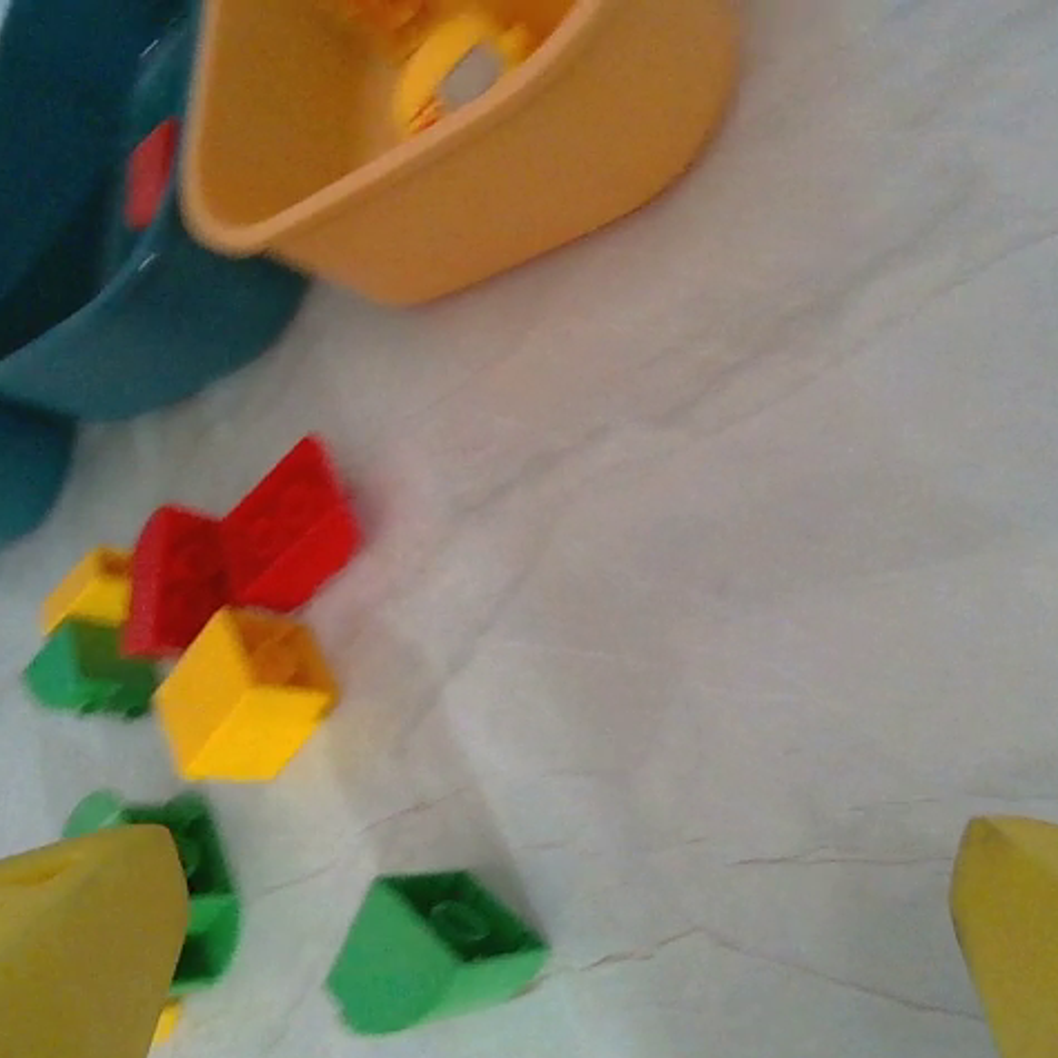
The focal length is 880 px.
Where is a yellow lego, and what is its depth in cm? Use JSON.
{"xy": [246, 691], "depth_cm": 23.6}
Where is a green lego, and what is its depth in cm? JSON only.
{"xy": [433, 947], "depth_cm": 18.0}
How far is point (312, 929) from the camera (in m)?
0.24
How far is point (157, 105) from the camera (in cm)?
42.8
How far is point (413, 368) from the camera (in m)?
0.28
